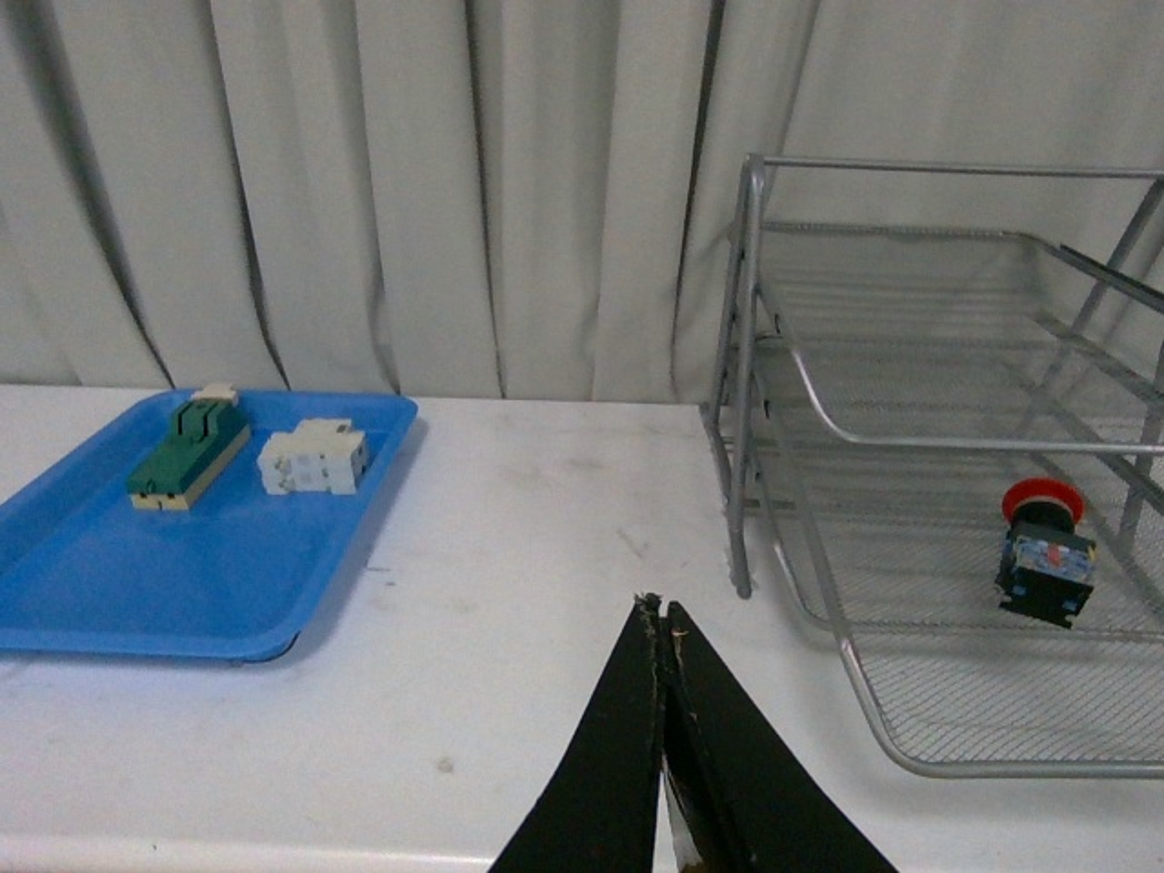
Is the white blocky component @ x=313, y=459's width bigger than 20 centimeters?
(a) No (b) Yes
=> (a)
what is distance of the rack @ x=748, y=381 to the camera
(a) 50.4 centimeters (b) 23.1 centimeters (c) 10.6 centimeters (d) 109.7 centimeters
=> (a)
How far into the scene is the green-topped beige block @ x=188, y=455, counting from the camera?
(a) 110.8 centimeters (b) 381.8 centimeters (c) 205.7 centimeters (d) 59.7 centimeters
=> (d)
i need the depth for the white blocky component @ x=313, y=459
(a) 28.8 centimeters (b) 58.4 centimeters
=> (b)
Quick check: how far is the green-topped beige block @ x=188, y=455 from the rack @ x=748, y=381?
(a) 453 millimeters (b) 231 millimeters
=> (a)
